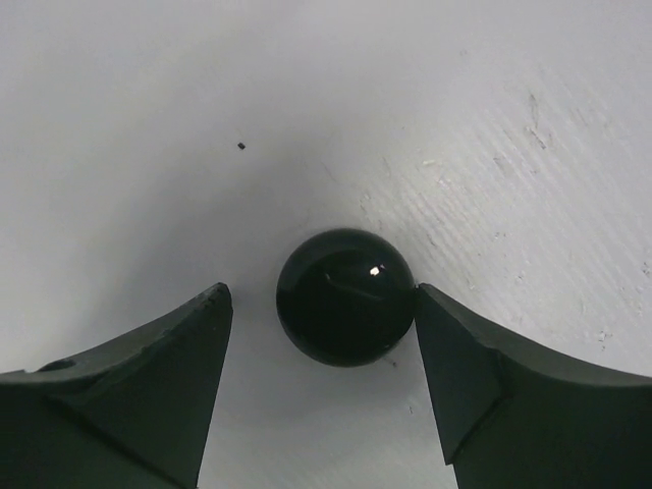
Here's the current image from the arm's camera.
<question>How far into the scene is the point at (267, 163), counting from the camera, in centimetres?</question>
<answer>Approx. 14.9 centimetres.</answer>
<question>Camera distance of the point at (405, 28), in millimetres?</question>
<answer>Approx. 145 millimetres.</answer>
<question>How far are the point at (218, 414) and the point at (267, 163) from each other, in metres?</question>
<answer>Approx. 0.100 metres.</answer>
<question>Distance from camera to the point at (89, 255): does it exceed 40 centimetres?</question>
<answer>No.</answer>
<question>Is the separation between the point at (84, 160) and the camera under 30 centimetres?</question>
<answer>Yes.</answer>
